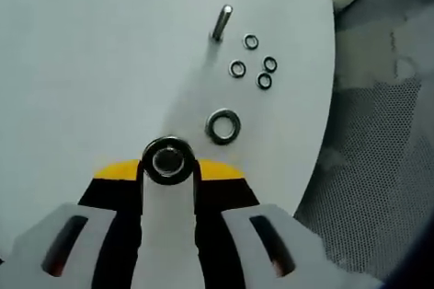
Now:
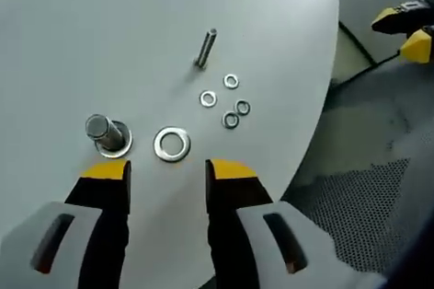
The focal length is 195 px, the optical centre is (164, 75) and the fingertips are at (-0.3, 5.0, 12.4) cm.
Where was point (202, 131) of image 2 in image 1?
[242, 101]
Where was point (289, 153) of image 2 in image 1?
[319, 93]
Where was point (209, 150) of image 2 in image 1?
[255, 117]
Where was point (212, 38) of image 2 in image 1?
[228, 14]
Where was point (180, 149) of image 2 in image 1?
[231, 128]
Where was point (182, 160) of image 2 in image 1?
[236, 137]
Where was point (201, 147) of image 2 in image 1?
[248, 117]
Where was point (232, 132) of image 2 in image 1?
[269, 92]
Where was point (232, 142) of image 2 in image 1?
[271, 102]
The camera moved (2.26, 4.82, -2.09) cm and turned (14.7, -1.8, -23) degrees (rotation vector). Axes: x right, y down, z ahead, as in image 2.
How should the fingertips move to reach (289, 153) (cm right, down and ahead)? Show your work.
In image 1: (319, 93)
Lens distortion: too large to triangulate
Depth by eye ≈ 18.1 cm
Right of the camera ≈ 14.6 cm
Down from the camera ≈ 9.1 cm
Offset = (right, down, depth) - fingertips = (14.6, 9.1, 18.1) - (-0.3, 5.0, 12.4) = (14.9, 4.1, 5.7) cm
Would closing now pinch that exact spot? no
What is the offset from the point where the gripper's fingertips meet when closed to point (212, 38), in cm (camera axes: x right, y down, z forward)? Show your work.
In image 1: (228, 14)
Lens distortion: small
Corrected for the turn = (228, 14) rotated by (-14.7, 1.8, 23) degrees = (242, 94)
Parallax in y = 94 - 38 = 56 px
Pixels from centre = 94 - 75 = 19 px
Depth = (focal length · move down - pixels from centre · move ahead) / parallax = (195 · 4.82 - 19 · (-2.09)) / 56 = (939.9 - (-39.71)) / 56 = 979.61 / 56 = 17.5 cm
Right of the camera ≈ 4.5 cm
Down from the camera ≈ -3.4 cm
Offset = (right, down, depth) - fingertips = (4.5, -3.4, 17.5) - (-0.3, 5.0, 12.4) = (4.8, -8.4, 5.1) cm
Would closing now pinch that exact spot? no
